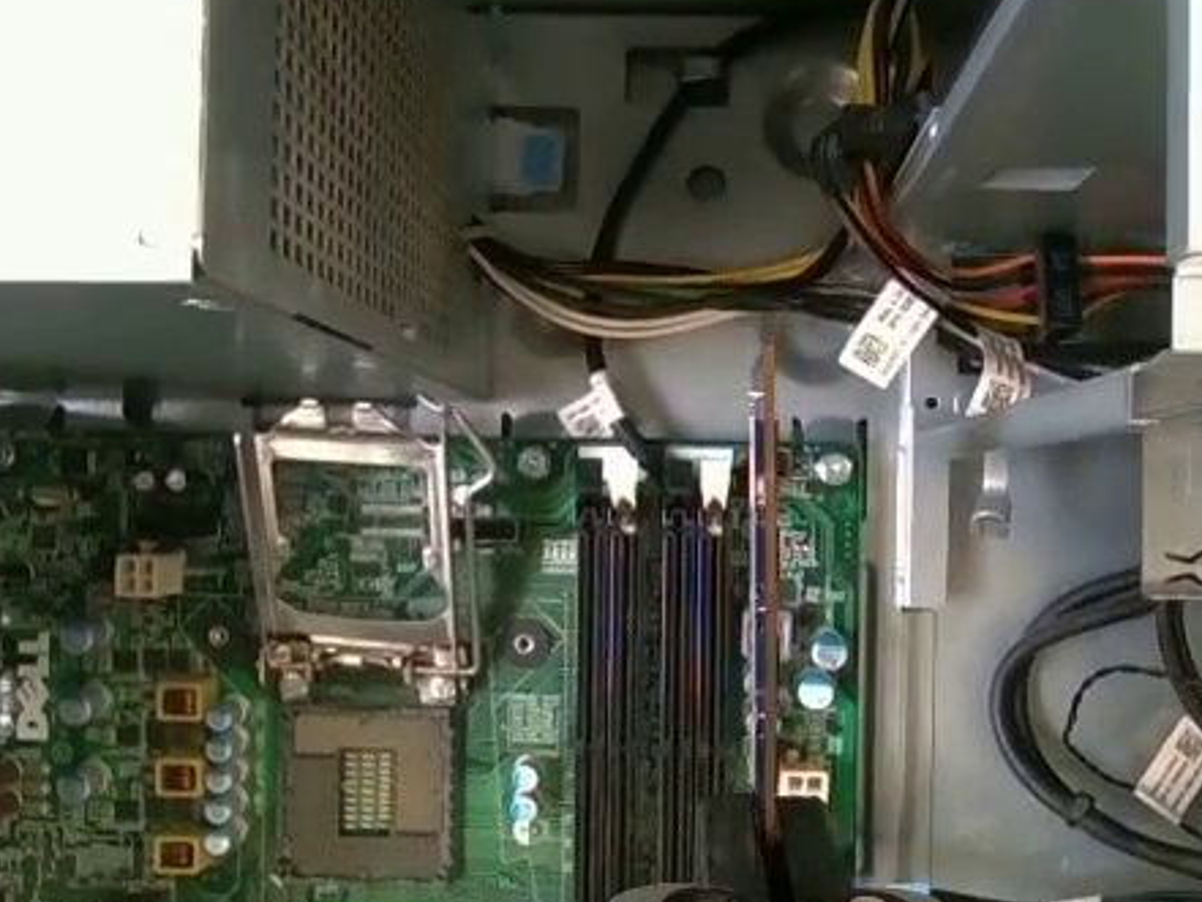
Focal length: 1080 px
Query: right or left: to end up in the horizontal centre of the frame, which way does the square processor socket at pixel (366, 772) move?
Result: Right
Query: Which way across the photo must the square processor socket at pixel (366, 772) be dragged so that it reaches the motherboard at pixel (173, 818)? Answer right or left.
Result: Left
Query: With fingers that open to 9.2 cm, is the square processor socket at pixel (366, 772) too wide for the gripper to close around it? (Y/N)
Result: N
